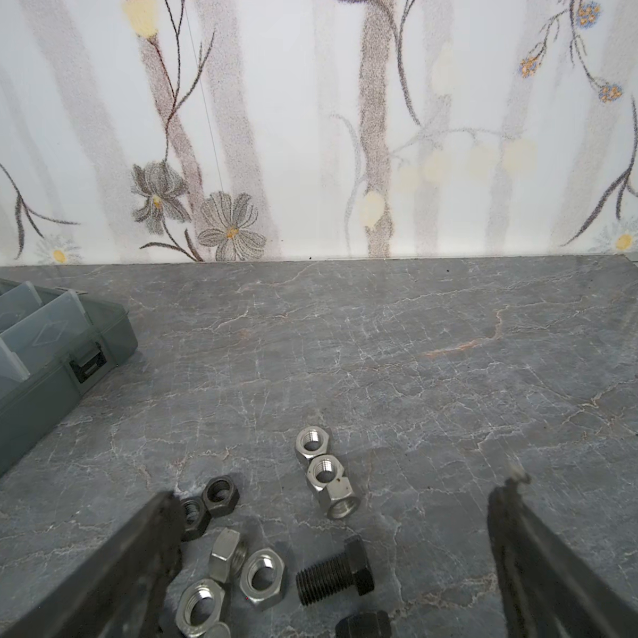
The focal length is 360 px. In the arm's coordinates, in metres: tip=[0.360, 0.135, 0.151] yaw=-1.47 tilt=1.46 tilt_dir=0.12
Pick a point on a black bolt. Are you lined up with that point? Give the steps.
Black bolt: at (334, 577)
Where the gripper would land if lowered vertically: below the image
Offset right in the image ~ -0.008 m
Offset up in the image ~ 0.037 m
Image right, in the arm's axes = (cos(yaw), sin(yaw)) = (cos(-1.47), sin(-1.47)) = (0.101, -0.995)
Image up, in the arm's axes = (-sin(yaw), cos(yaw)) = (0.995, 0.101)
Move = offset right * image right + offset up * image up = -0.008 * (0.101, -0.995) + 0.037 * (0.995, 0.101) = (0.036, 0.012) m
Goal = tip + move = (0.360, 0.135) + (0.036, 0.012) = (0.396, 0.147) m
Length of the move = sqrt(0.036**2 + 0.012**2) = 0.038 m
Lined up (within 0.02 m)? 0.038 >= 0.02, so no
